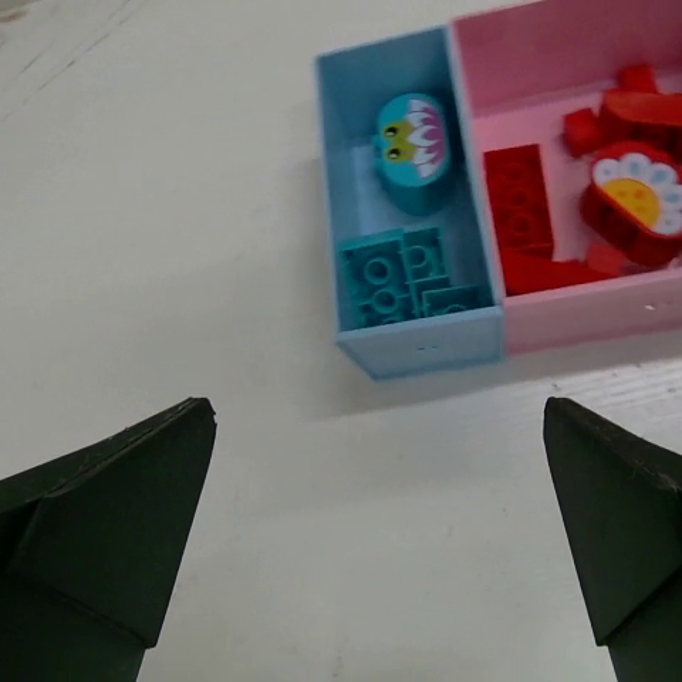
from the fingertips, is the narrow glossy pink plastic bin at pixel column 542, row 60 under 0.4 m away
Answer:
yes
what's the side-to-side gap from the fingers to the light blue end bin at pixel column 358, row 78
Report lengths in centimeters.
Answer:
Estimate: 1.4 cm to the left.
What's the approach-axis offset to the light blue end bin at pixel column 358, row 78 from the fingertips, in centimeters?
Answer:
Close to 22.7 cm.
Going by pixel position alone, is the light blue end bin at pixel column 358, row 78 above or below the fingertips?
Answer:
The light blue end bin at pixel column 358, row 78 appears above the fingertips in the picture.
